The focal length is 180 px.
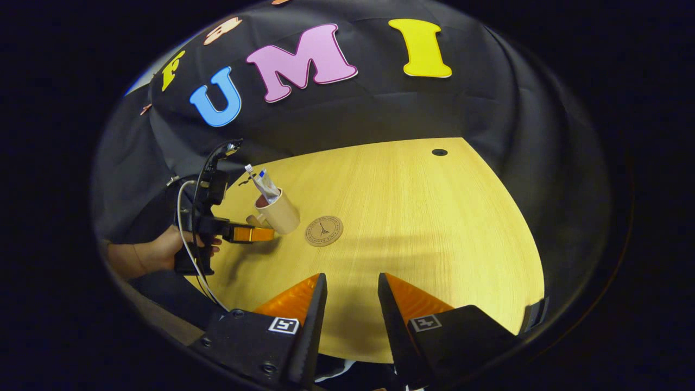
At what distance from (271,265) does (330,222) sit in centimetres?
17.1

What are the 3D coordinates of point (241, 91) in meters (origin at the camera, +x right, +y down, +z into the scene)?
(-0.425, -0.500, 0.469)

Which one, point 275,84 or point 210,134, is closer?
point 275,84

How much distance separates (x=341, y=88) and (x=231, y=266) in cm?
70.4

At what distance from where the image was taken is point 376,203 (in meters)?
0.399

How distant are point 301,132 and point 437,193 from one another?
58.0 centimetres

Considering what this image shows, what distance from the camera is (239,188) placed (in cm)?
73.9

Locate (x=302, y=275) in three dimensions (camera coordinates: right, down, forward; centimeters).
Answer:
(-8.4, 15.7, 29.3)

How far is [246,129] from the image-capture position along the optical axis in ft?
2.100

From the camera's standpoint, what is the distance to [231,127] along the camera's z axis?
0.621 metres

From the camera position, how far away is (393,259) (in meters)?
0.273

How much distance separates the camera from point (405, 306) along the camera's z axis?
0.290 ft

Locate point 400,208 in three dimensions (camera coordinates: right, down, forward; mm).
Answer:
(115, 19, 362)

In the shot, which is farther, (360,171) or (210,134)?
(210,134)

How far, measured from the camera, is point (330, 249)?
1.072 ft

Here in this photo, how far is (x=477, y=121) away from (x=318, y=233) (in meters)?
0.694

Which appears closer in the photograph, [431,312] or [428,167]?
[431,312]

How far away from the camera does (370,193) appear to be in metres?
0.435

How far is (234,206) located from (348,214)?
51.8 centimetres

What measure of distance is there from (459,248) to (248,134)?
0.895 metres

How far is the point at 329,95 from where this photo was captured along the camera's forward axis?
0.511 metres

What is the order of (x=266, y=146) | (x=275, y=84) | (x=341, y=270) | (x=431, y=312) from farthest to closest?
(x=266, y=146), (x=275, y=84), (x=341, y=270), (x=431, y=312)

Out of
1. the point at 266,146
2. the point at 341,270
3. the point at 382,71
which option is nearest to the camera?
the point at 341,270
